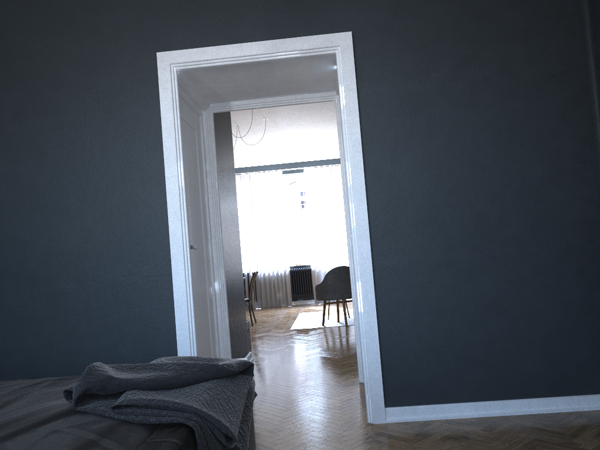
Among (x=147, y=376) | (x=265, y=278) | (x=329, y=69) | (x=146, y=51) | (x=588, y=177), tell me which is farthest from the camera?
(x=265, y=278)

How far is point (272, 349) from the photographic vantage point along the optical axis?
566cm

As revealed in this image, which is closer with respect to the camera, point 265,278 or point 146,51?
point 146,51

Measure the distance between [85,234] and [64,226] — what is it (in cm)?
14

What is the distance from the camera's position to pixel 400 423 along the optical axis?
292 centimetres

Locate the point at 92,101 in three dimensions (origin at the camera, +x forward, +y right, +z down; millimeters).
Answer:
(3172, -1268, -807)

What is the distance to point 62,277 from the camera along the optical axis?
3.14 m

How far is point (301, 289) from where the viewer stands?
1055cm

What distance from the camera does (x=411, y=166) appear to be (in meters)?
3.03

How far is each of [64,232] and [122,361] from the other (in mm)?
856

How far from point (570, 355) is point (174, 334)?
7.48ft

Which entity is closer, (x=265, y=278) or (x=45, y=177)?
(x=45, y=177)

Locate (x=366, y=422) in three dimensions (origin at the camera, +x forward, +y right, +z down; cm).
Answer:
(299, 38, 109)

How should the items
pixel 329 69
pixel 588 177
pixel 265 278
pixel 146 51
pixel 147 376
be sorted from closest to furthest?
pixel 147 376 → pixel 588 177 → pixel 146 51 → pixel 329 69 → pixel 265 278

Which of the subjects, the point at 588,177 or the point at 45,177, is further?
the point at 45,177

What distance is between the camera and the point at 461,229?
3.00 m

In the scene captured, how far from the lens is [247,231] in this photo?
10618 millimetres

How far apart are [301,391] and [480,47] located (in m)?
2.59

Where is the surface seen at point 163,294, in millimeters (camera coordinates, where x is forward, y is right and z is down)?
(3097, -815, 364)

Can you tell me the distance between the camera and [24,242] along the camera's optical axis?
10.4 ft

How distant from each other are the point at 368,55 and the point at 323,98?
3.21 feet

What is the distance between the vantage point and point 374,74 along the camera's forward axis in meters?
3.06

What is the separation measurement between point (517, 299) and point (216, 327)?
7.00 feet
